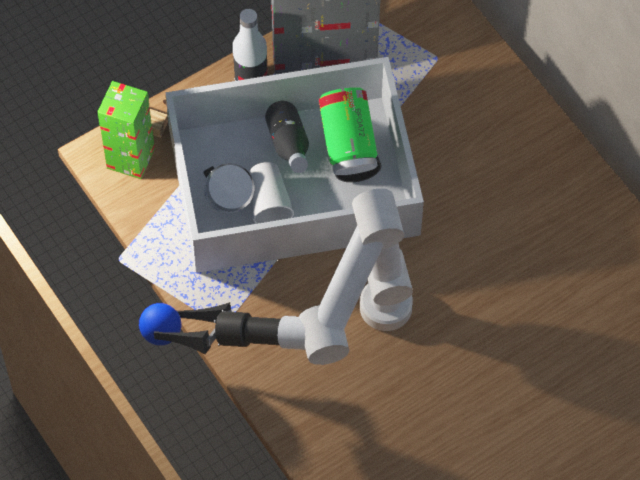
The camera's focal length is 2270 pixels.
Query: Judging from the image, how far is the cup at pixel 269,194 from the box at pixel 126,130? (in m)
Result: Around 0.27 metres
Query: How much farther from the viewer is the spot at pixel 262,10 than the bottle at pixel 288,134? (in m)
Result: Around 1.29 metres
Query: What is the distance between the camera and the cup at pixel 269,194? (in m)
Result: Around 3.95 metres
Query: What's the distance to the box at pixel 126,130 from the camera position? (in m)
Result: Around 3.91 metres
Query: Need depth of the spot at pixel 410,344 from the camera. (in m)
Result: Around 3.89 metres
Query: Relative to the spot at pixel 411,162, how far back does the spot at pixel 94,104 sit? (in m)
Result: Around 1.17 metres
